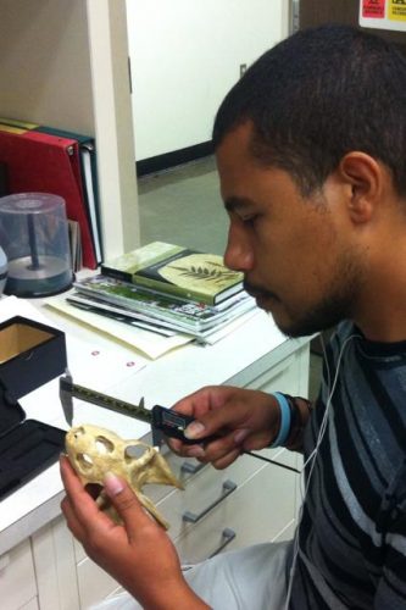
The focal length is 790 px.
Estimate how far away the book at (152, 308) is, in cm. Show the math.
Opposite edges: (75, 292), (232, 315)
Physical span ≈ 28.8 cm
Span in the image = √((232 − 75)² + (315 − 292)²) = 159 px
Distance from the camera = focal length × physical span / span in the image = 790 × 28.8 / 159 = 143.1 cm
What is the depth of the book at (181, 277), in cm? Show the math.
Opposite edges: (124, 254), (243, 289)
Physical span ≈ 23.4 cm
Span in the image = √((243 − 124)² + (289 − 254)²) = 124 px
Distance from the camera = focal length × physical span / span in the image = 790 × 23.4 / 124 = 149.1 cm
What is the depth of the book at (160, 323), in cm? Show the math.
Opposite edges: (65, 299), (254, 307)
Physical span ≈ 33.7 cm
Span in the image = √((254 − 65)² + (307 − 299)²) = 189 px
Distance from the camera = focal length × physical span / span in the image = 790 × 33.7 / 189 = 140.9 cm
